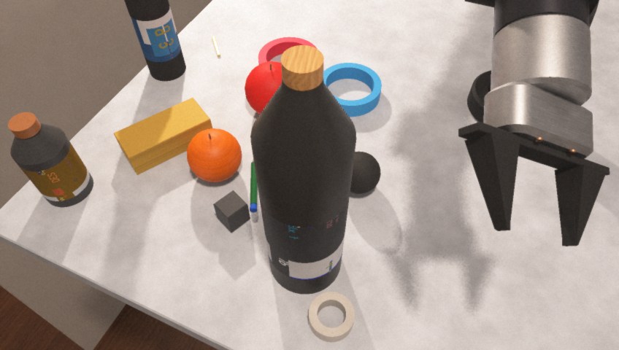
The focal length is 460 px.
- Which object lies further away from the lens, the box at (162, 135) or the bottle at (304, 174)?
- The box.
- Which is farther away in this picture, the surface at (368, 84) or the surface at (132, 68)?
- The surface at (132, 68).
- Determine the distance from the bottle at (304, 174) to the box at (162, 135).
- 0.351 meters.
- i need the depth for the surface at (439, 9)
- 0.888 meters.
